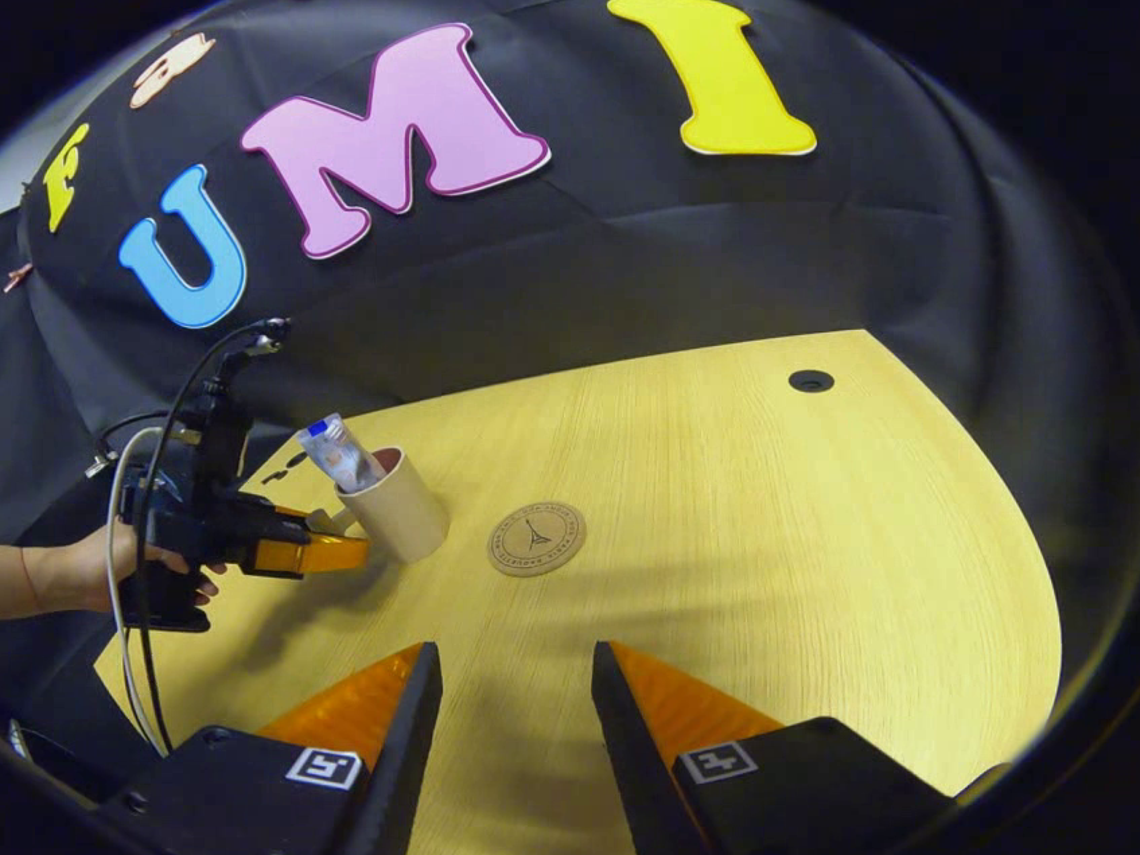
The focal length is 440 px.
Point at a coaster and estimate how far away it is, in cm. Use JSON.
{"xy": [535, 539], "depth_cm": 35.7}
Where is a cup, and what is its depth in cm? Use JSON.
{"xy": [393, 506], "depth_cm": 36.7}
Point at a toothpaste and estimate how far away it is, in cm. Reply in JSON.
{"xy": [334, 451], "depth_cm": 33.6}
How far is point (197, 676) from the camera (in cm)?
34.3
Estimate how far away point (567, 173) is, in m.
0.381
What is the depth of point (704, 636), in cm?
22.5
